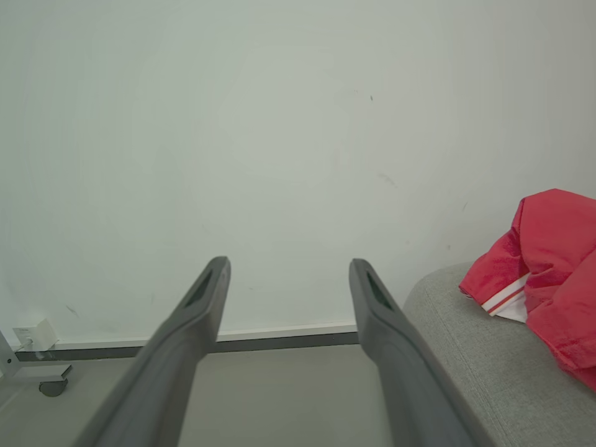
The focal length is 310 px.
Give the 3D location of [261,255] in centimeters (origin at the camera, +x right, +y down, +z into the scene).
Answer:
(-9.4, 7.8, 74.3)

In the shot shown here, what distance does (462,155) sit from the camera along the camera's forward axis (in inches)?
24.81

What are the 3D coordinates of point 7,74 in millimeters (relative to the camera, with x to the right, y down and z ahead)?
(-634, -327, 644)

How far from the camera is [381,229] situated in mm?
697

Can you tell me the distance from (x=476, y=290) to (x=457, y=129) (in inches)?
15.42

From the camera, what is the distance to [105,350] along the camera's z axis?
2.871 feet

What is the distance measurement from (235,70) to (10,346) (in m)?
0.94

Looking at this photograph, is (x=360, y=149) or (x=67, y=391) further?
(x=67, y=391)

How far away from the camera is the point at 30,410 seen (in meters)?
0.73

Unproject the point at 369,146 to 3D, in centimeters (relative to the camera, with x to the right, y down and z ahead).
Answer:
(14.4, -15.7, 64.0)

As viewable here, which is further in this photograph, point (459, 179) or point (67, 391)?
point (67, 391)

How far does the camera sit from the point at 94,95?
25.53 inches

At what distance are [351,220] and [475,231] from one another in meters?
0.28

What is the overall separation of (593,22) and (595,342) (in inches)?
24.65

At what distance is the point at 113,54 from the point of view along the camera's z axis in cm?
61.9

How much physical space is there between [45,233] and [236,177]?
548 mm

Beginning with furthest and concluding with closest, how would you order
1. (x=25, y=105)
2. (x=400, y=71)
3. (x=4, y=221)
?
1. (x=4, y=221)
2. (x=25, y=105)
3. (x=400, y=71)

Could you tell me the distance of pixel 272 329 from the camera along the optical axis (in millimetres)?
815

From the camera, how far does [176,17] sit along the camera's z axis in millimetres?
589

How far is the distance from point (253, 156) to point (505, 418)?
0.59 m

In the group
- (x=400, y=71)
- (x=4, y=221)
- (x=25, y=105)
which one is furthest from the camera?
(x=4, y=221)

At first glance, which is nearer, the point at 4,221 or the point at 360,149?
the point at 360,149

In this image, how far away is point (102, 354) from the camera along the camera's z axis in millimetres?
880
